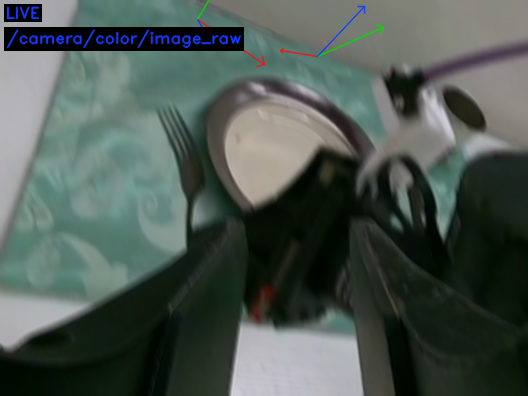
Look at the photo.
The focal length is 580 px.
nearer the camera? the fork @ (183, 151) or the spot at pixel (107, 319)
The spot at pixel (107, 319)
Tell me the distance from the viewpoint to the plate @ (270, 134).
0.627 metres
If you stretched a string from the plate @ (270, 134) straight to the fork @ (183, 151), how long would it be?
0.109 metres
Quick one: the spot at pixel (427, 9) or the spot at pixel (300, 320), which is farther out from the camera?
The spot at pixel (427, 9)
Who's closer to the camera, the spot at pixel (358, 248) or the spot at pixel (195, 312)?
The spot at pixel (195, 312)
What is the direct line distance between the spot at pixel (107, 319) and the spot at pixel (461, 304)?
0.053 metres
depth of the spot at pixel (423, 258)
0.264 metres
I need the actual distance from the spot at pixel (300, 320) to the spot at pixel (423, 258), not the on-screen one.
0.082 metres
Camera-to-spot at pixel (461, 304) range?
0.088 metres
